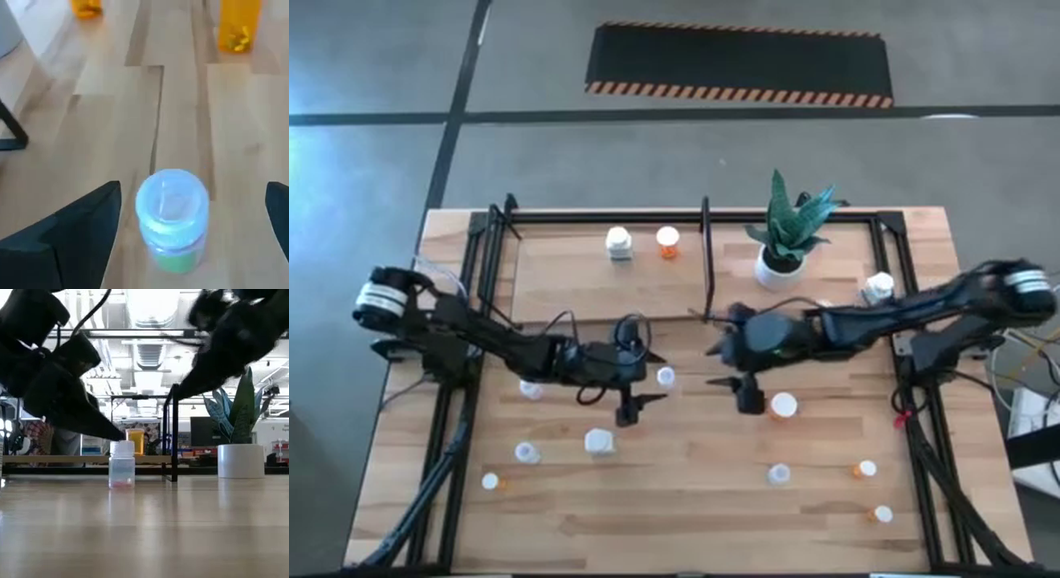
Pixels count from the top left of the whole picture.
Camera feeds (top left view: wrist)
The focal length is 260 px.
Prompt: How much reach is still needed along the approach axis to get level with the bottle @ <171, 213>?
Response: 0.6 centimeters

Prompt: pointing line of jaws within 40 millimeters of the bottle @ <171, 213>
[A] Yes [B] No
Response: A

